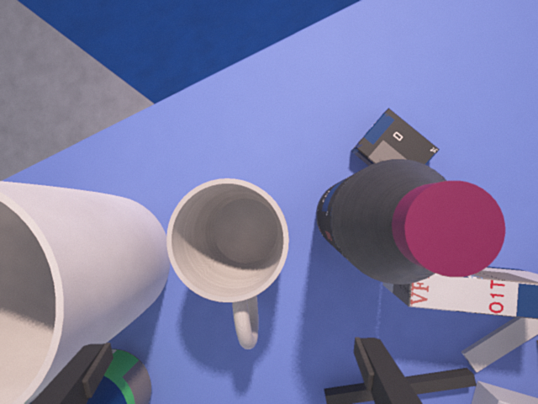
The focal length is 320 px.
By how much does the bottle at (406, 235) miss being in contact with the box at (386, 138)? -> 0.01 meters
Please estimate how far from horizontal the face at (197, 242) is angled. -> 84°
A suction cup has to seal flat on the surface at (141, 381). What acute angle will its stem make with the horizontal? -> 0°
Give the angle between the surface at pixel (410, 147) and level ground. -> 0°
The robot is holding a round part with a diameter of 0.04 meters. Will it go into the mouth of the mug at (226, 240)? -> yes
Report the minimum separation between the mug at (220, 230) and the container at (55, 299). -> 0.03 meters
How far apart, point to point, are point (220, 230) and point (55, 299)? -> 0.15 meters
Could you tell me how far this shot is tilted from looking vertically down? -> 4°
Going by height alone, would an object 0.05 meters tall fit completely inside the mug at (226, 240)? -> yes
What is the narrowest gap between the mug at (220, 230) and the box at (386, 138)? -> 0.08 meters
